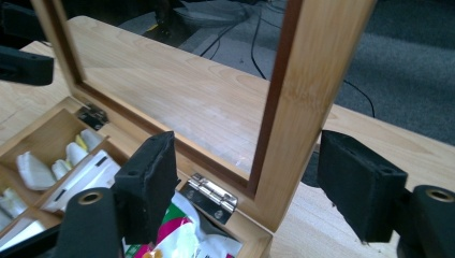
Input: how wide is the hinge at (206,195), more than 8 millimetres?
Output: Yes
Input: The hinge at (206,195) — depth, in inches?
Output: 6.2 inches
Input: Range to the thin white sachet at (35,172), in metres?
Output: 0.202 metres
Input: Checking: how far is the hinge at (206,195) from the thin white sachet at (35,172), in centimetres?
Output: 16.0 centimetres
